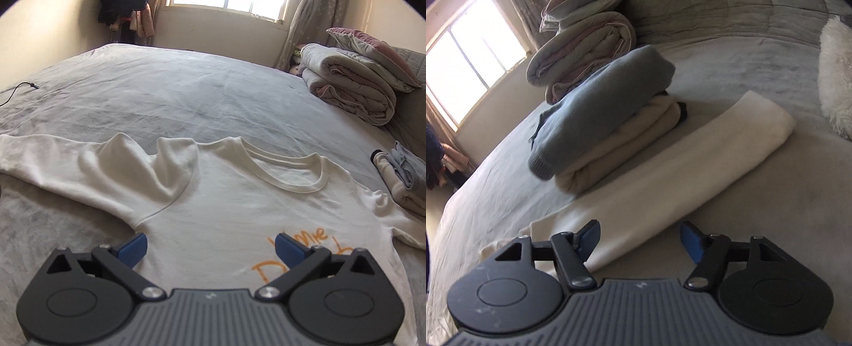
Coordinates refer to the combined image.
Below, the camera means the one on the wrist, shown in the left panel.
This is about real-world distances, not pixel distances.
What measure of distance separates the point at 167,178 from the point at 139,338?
18.1 centimetres

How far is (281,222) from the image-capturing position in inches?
8.24

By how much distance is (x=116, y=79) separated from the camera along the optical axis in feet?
1.614

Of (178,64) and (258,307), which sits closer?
(258,307)

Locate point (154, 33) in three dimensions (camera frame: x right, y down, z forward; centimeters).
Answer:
(-68.7, -188.6, 182.2)

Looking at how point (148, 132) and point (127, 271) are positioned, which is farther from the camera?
point (148, 132)

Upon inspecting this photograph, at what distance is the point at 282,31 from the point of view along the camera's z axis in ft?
5.442

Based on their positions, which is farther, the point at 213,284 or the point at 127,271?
the point at 213,284

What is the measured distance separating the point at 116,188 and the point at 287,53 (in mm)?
2309

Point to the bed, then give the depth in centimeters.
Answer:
[186, 88], 48.3 centimeters

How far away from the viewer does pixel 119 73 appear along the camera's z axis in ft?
1.809

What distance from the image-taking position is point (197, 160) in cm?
25.0

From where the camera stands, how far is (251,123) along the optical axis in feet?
1.265

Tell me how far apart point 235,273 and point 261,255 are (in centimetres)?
3.3

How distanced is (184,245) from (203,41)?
8.099 ft

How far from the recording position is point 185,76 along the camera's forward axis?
1.946ft

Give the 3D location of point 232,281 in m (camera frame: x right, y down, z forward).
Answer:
(0.018, 0.077, 0.151)

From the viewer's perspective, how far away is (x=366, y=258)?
68 millimetres
